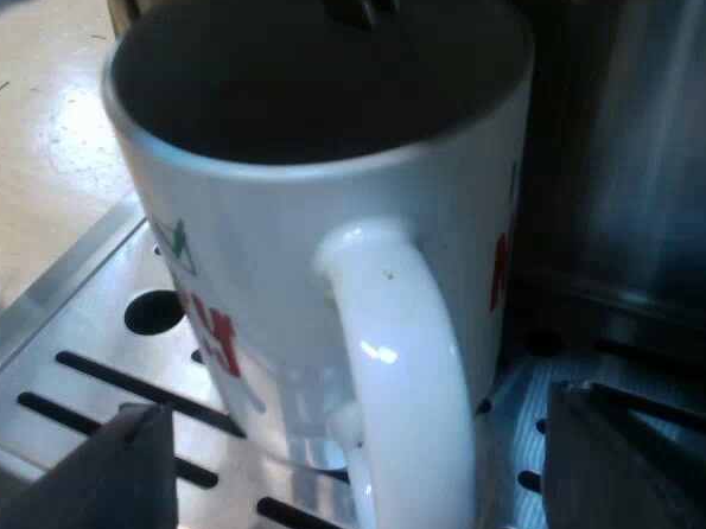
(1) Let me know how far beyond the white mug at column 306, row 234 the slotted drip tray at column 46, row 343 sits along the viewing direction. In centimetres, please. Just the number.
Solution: 10
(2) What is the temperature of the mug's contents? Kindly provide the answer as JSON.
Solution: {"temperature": null, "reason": "The temperature cannot be determined from a photograph."}
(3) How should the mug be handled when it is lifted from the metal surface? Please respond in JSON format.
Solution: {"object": "mug", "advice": "Grasp the handle firmly, keep the mug upright, and lift it straight up slowly in case it contains liquid."}
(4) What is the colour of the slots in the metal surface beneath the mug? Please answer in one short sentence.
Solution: The slots appear black.
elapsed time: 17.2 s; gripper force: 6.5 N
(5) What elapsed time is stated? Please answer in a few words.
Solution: 17.2 seconds
